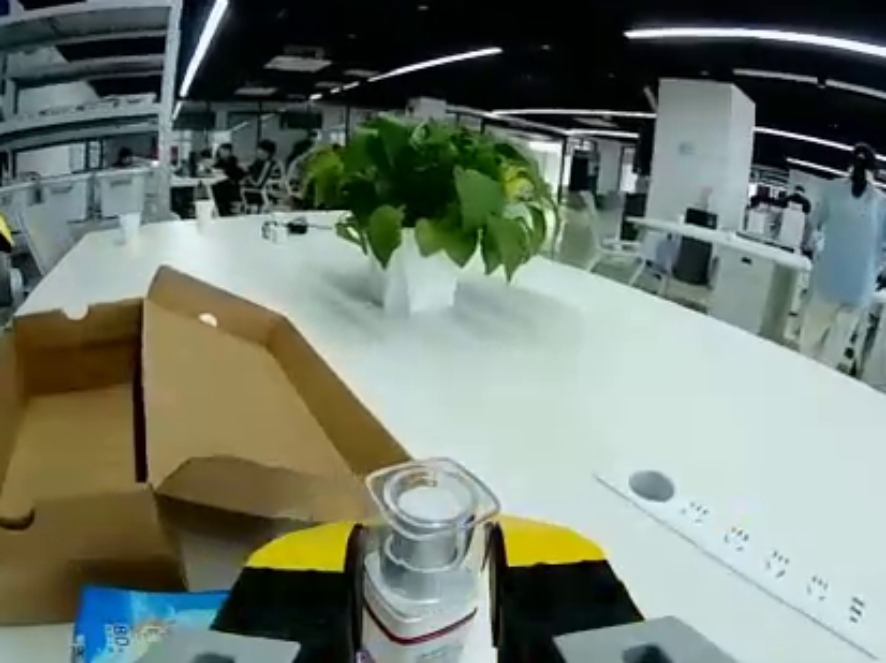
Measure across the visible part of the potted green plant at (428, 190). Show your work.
Real size: about 22.3 cm
Opposite edges: (383, 115), (471, 261)
Size in pixels = sqrt((471 - 383)^2 + (261 - 115)^2) = 170 px
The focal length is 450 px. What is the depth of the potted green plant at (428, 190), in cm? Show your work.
Depth = focal length * real size / size in pixels = 450 * 22.3 / 170 = 59.0 cm
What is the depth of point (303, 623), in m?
0.064
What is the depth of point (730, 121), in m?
3.909
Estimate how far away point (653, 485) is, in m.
0.314
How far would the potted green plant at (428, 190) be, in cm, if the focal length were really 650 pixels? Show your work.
Depth = focal length * real size / size in pixels = 650 * 22.3 / 170 = 85.3 cm
